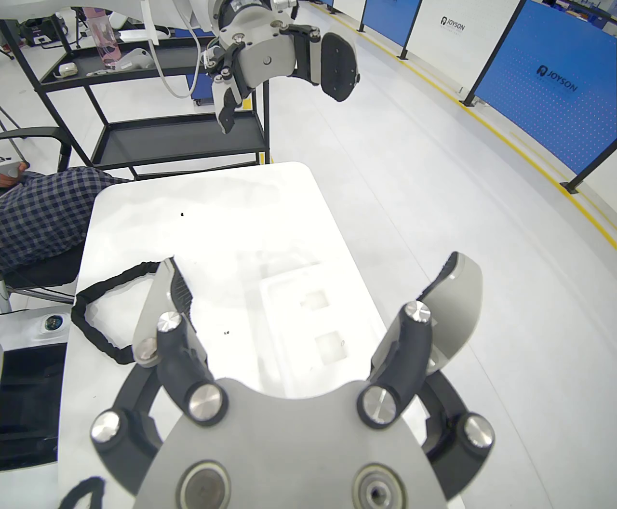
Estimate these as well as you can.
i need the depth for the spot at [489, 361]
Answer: 100.6 cm.
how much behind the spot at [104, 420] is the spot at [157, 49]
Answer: 78.7 cm.
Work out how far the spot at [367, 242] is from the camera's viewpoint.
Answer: 131.5 cm.
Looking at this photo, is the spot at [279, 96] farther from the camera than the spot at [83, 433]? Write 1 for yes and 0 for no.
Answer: 1
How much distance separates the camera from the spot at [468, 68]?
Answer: 222.7 cm.
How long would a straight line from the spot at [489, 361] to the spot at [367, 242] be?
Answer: 80.9 cm.
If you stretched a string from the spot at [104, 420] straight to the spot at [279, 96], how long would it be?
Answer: 250.9 cm.
